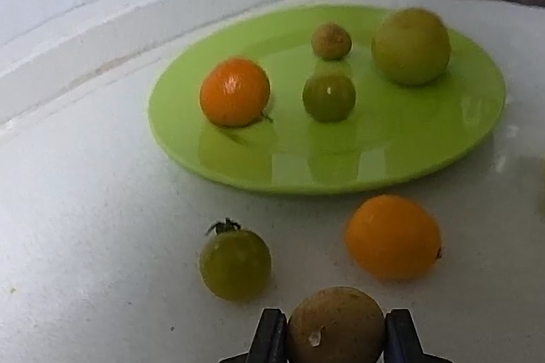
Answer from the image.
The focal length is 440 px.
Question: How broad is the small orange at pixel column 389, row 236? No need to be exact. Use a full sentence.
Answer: The small orange at pixel column 389, row 236 has a width of 36 mm.

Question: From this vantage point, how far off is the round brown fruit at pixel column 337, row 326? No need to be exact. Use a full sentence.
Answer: Looking through the camera, the round brown fruit at pixel column 337, row 326 is about 107 mm away.

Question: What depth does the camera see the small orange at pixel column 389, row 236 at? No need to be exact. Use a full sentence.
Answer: The small orange at pixel column 389, row 236 is at a depth of 160 mm.

